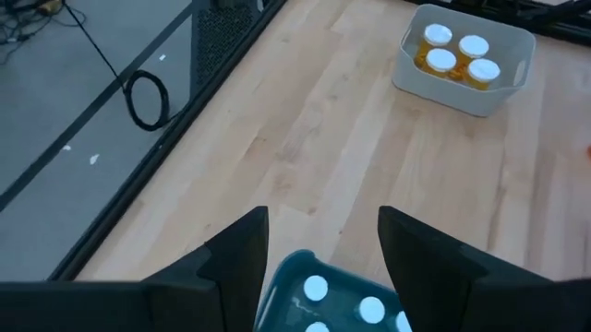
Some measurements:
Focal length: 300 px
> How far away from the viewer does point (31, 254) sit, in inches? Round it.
About 49 in.
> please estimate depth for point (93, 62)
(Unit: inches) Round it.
About 68 in.
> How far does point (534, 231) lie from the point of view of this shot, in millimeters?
About 414 mm.
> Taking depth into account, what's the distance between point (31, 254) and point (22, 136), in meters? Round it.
About 0.66 m.
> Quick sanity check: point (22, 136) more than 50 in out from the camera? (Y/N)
Y.
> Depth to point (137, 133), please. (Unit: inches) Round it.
About 59 in.
